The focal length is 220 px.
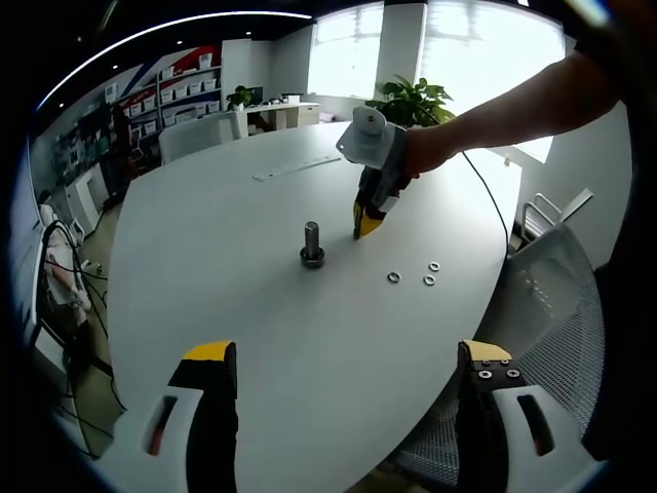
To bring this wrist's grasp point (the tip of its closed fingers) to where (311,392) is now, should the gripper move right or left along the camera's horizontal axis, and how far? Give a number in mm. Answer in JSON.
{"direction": "left", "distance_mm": 33}

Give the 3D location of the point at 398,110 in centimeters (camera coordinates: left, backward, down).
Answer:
(-25.4, -77.5, -60.8)

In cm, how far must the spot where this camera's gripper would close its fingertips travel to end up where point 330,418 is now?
11.9

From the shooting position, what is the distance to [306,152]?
28.74 inches

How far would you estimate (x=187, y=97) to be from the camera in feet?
9.864

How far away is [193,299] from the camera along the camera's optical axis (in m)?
0.251

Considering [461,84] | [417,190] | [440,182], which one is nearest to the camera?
[417,190]

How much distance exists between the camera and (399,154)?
25.2 centimetres

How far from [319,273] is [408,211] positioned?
0.264 m

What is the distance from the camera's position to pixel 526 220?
43.65 inches

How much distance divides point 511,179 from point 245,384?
1410mm

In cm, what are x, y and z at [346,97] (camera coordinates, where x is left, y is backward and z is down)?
(-10.7, -308.6, -266.7)

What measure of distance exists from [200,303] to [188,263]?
0.095 metres

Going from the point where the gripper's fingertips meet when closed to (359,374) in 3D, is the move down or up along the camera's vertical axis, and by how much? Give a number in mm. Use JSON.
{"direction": "down", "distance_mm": 74}

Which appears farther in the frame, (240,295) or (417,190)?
(417,190)

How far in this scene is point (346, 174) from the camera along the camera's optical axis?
59.0 centimetres

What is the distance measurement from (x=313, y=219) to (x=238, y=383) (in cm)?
31.0

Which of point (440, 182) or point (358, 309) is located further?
point (440, 182)

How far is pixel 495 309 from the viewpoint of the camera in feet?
0.898

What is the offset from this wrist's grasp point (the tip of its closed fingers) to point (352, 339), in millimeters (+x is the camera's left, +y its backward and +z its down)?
(-11, -122, 45)

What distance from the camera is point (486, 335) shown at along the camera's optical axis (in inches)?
9.45

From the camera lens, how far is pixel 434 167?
10.34 inches

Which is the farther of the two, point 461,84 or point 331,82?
point 331,82

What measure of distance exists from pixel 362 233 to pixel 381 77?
3177mm

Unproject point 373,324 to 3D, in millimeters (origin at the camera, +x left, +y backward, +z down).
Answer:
(-40, -254, 90)

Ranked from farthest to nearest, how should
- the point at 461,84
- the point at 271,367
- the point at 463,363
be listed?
the point at 461,84
the point at 271,367
the point at 463,363

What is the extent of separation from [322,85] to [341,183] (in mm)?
4082
